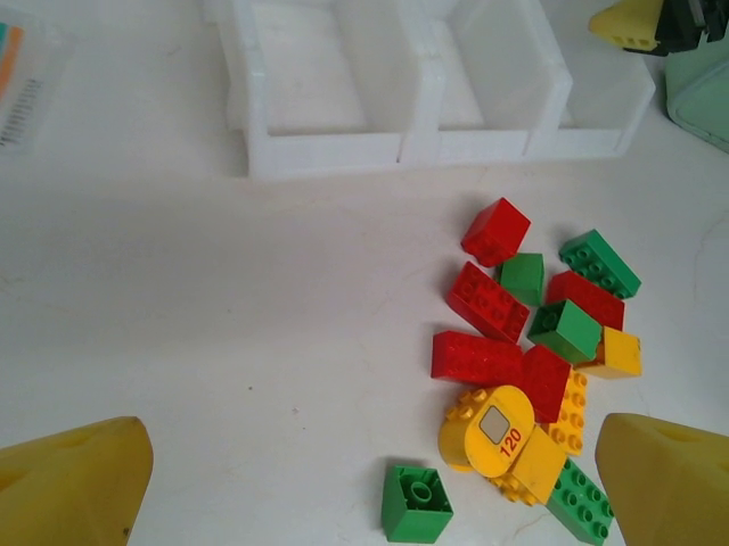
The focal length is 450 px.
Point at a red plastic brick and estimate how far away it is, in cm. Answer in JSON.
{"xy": [476, 296], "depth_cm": 32.3}
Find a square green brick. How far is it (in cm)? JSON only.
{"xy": [416, 506], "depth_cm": 26.0}
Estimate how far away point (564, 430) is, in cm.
33.0
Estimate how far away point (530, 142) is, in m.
0.361
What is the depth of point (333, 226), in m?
0.317
